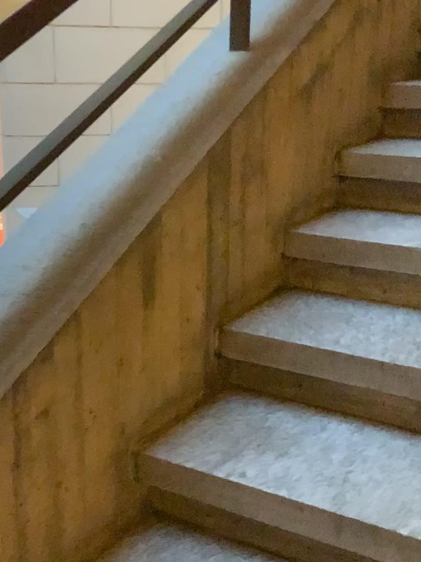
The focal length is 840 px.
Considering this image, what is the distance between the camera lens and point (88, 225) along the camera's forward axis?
1510 mm

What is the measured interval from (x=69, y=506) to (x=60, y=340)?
30 centimetres

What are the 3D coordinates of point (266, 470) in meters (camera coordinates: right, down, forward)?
(0.10, 0.34, 1.50)

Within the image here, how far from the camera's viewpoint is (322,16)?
210 centimetres

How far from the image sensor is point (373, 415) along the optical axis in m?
1.69

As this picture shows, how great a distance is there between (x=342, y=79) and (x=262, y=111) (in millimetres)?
477

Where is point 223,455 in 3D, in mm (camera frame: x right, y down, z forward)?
(24, 323, 1549)

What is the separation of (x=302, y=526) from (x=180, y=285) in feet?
1.68

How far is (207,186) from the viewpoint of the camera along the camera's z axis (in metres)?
1.69

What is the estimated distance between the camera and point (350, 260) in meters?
1.97

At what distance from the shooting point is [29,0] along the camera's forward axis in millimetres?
1262

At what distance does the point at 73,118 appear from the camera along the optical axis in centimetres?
149

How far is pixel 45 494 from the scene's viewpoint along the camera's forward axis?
4.42 ft

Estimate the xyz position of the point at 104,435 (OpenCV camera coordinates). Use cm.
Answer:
(-19, 28, 148)

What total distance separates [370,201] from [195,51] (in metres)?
0.61

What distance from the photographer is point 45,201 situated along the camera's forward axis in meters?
1.59
